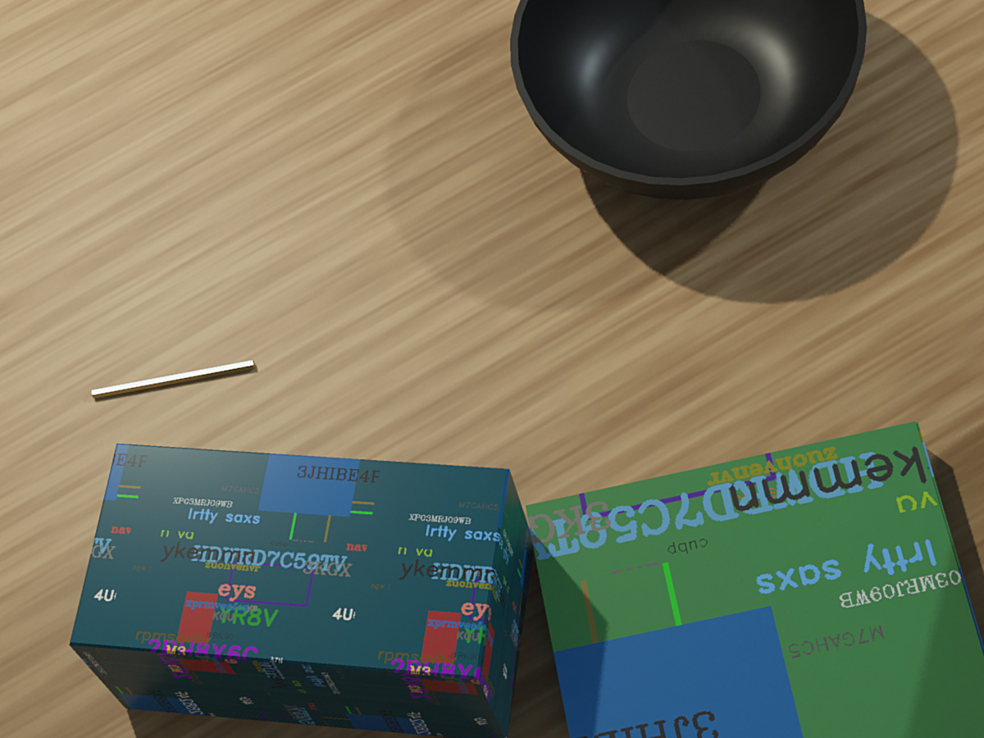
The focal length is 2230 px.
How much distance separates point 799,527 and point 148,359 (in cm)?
26.0

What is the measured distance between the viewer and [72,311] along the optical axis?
0.869m

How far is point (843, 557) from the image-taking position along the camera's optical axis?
2.482ft

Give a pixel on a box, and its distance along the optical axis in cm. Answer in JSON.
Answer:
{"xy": [308, 590], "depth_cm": 72.7}

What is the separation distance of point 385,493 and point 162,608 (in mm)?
82

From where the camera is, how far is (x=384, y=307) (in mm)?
848

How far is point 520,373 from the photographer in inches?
32.55

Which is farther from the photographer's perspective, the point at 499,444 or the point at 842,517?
the point at 499,444

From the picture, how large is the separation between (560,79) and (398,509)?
0.213 m

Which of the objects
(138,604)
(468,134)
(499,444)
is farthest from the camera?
(468,134)

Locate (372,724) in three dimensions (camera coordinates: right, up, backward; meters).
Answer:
(-0.041, -0.122, -0.763)

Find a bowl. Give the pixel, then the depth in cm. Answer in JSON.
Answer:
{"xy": [685, 86], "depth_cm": 87.0}

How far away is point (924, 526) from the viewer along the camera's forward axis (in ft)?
2.484

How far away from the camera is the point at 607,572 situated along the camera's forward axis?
2.515 feet

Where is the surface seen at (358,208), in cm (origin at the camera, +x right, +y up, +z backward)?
(-5.2, 6.3, -87.1)

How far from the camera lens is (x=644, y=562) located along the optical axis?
0.766 m

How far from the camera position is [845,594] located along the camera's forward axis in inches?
29.53

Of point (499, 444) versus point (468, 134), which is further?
point (468, 134)

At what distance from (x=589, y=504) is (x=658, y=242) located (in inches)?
4.67
